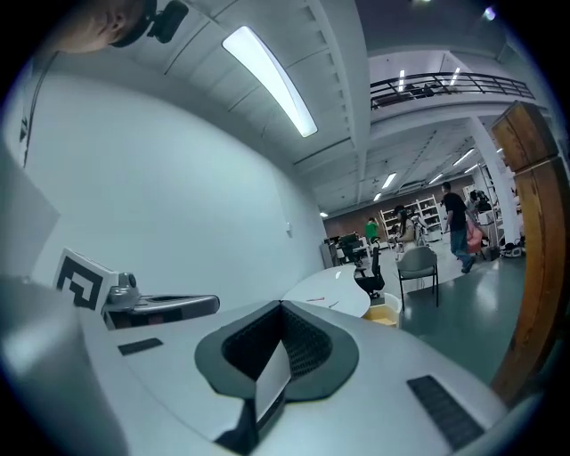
In camera coordinates, the spot at pixel (381, 291) has a depth of 88.1 inches.
In this image, the depth of the spot at pixel (308, 290) is roughly 40.1 inches.
The straight-line distance between the spot at pixel (182, 282) and the spot at pixel (308, 290) is 34.2 inches.
Looking through the camera, the spot at pixel (358, 213) is about 202.7 inches away.
The distance from the camera to the spot at pixel (196, 219) is 24.0 inches.
The distance from the camera to the spot at pixel (183, 142) comes out to 23.4 inches.
In the comparison between the spot at pixel (182, 282) and the spot at pixel (256, 212), the closer to the camera is the spot at pixel (182, 282).
